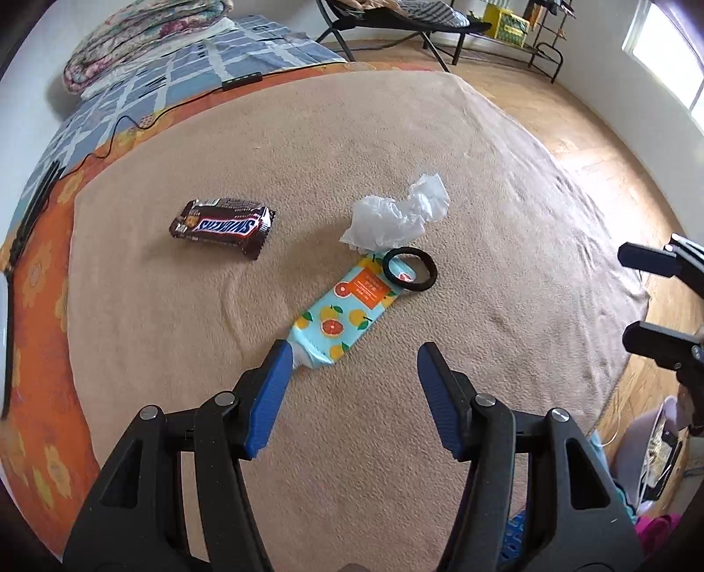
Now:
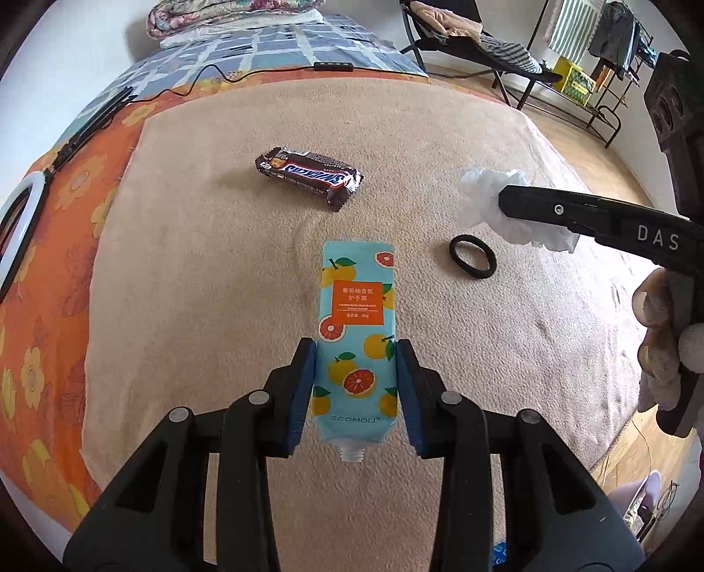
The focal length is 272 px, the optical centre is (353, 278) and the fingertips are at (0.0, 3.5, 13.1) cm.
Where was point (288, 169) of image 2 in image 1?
[202, 226]
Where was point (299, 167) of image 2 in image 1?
[212, 220]
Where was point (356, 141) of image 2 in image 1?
[266, 167]
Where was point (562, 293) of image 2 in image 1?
[519, 273]
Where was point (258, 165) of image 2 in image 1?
[173, 231]
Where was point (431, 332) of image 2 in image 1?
[371, 363]
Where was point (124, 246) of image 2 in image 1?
[87, 334]
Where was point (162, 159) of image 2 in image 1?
[97, 237]
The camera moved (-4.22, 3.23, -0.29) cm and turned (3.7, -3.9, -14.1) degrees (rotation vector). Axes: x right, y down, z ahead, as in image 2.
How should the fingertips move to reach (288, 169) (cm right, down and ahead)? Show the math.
In image 1: (202, 226)
Lens distortion: too large to triangulate
Depth: about 20.3 cm
Right of the camera: about -5.2 cm
Down from the camera: about -8.8 cm
From the fingertips = (right, down, depth) - fingertips = (-5.2, -8.8, 20.3) - (0.0, 3.5, 13.1) = (-5.2, -12.3, 7.2) cm
Would the fingertips close on that exact spot? no
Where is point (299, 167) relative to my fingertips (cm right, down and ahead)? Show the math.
In image 1: (212, 220)
Lens distortion: too large to triangulate
Depth: about 20.6 cm
Right of the camera: about -4.4 cm
Down from the camera: about -9.1 cm
From the fingertips = (right, down, depth) - fingertips = (-4.4, -9.1, 20.6) - (0.0, 3.5, 13.1) = (-4.4, -12.6, 7.5) cm
Would the fingertips close on that exact spot? no
